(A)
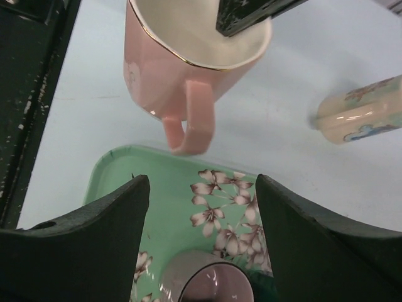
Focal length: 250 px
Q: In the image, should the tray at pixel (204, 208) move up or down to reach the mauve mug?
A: Down
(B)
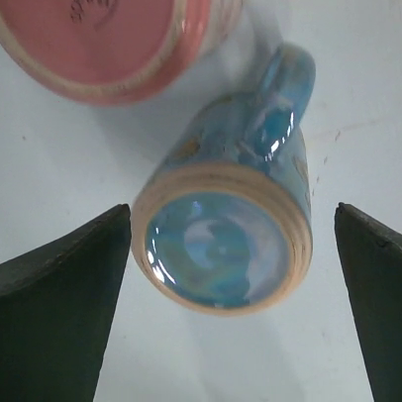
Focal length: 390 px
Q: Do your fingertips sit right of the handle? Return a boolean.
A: False
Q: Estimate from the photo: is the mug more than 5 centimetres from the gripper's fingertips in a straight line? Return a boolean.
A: False
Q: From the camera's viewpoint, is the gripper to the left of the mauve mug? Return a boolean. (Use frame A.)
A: True
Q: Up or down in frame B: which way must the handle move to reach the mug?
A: Down
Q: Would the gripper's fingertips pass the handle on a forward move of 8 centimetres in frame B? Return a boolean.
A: True
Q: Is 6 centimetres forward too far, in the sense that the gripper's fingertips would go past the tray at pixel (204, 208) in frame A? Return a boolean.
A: False
